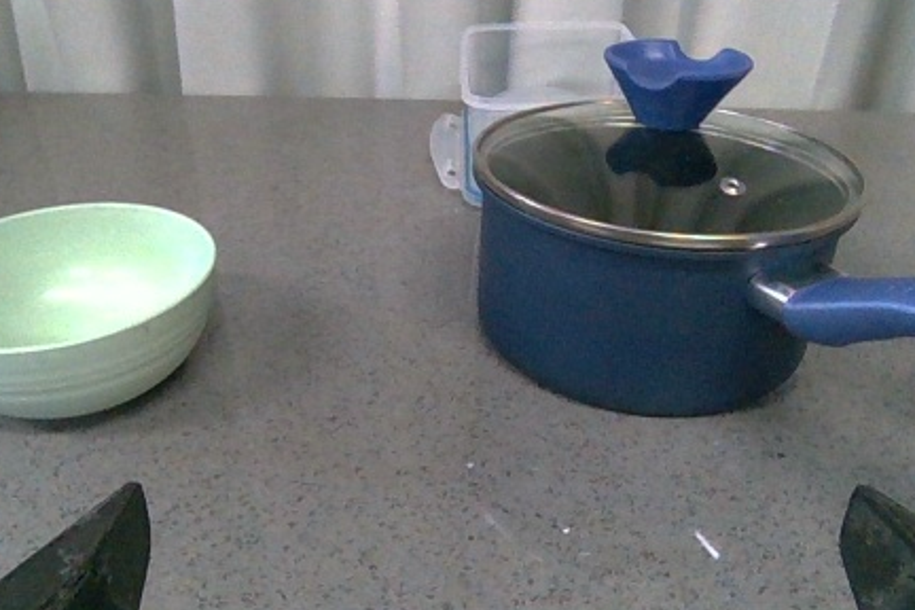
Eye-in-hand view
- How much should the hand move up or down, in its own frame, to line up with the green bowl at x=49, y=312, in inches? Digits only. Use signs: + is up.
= -5.5
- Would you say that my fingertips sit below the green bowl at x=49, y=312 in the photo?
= yes
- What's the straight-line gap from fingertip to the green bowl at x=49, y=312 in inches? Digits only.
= 14.7
